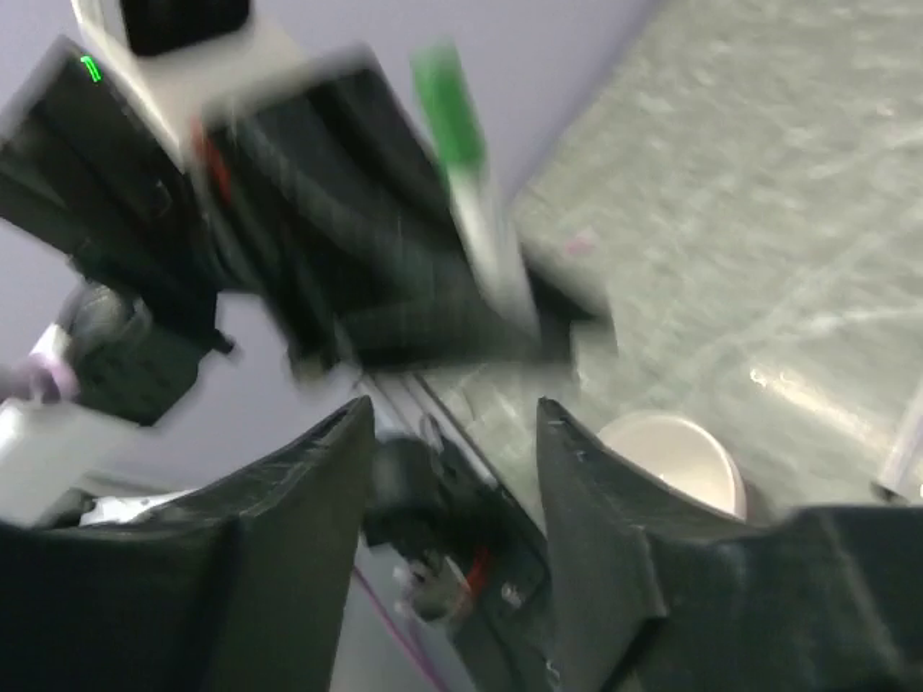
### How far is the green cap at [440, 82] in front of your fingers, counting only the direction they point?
5.4 centimetres

